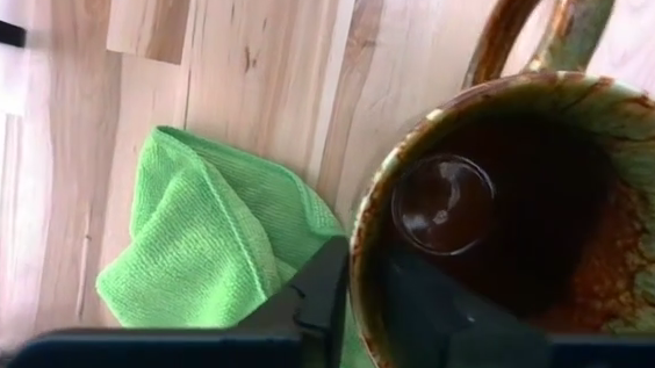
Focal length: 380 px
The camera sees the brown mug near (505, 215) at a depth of 5.9 inches.
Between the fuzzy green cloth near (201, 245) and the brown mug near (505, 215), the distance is 5.5 inches.
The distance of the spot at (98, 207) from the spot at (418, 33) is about 8.2 inches.
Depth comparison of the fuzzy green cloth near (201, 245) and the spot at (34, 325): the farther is the spot at (34, 325).
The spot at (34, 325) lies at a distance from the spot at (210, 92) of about 7.3 inches.
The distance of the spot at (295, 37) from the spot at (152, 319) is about 6.3 inches.
